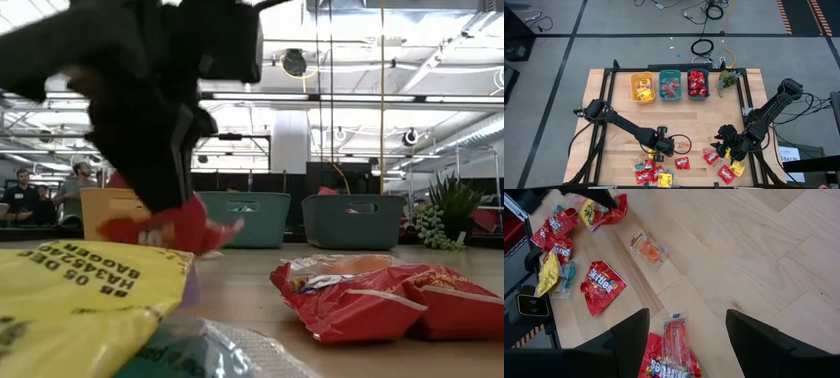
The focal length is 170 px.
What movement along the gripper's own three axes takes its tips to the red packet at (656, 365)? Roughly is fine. Should be 29 mm left, 104 mm down and 59 mm forward.
